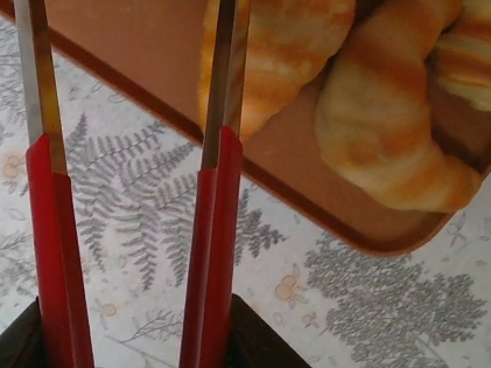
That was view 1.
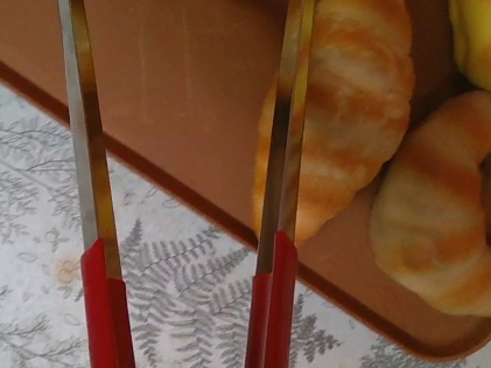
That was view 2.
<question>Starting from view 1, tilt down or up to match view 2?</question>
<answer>Up</answer>
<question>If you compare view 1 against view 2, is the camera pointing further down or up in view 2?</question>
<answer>Up</answer>
